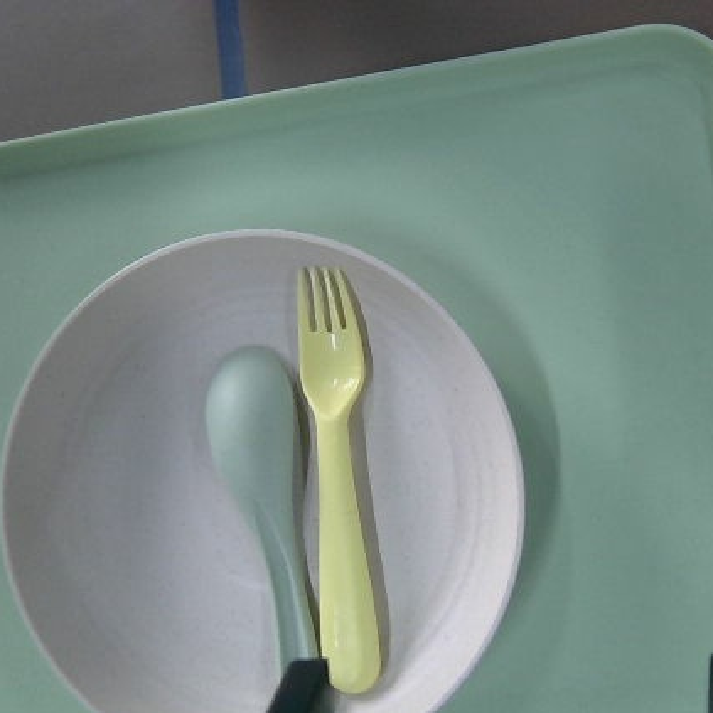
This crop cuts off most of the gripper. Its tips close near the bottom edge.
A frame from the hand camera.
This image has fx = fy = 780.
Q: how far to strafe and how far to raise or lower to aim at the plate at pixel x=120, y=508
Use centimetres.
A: left 14.8, then up 0.2
